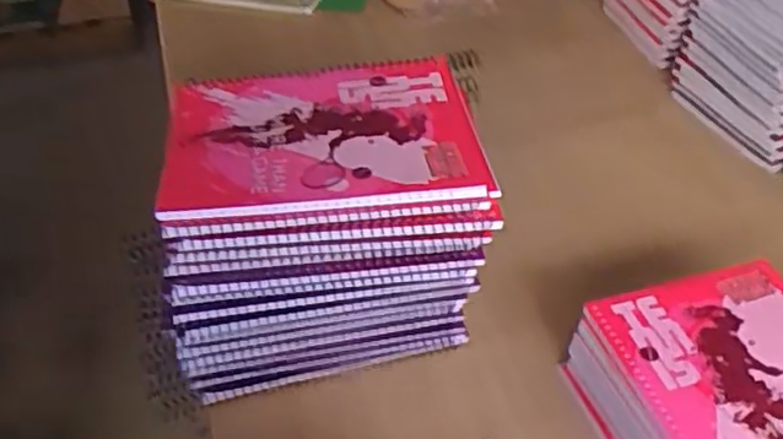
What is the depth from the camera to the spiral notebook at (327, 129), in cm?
53.1
